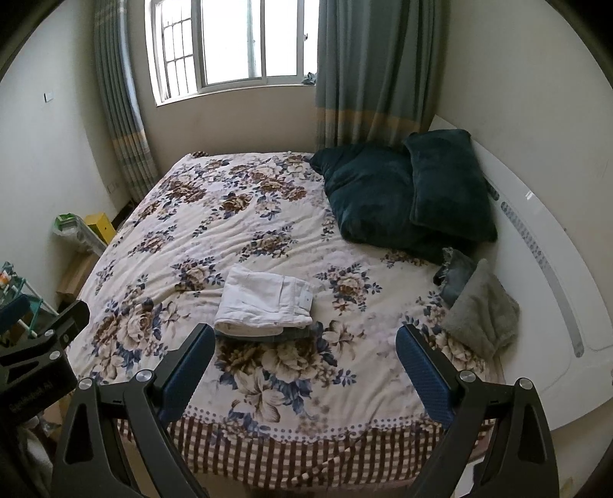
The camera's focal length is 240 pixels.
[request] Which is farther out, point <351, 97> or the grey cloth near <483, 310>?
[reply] Point <351, 97>
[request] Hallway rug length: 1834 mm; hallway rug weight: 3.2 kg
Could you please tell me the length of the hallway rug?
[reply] 1834 mm
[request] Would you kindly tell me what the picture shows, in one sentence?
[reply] The picture shows a bedroom seen from a robot's viewpoint, with dark robot arms in front of a bed that holds a folded white garment, dark pillows and some grey fabric, below a curtained window.
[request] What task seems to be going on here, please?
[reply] The robot appears to be folding clothes on the bed.
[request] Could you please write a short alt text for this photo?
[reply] Two robot arms face a bed with a floral cover in a small room.
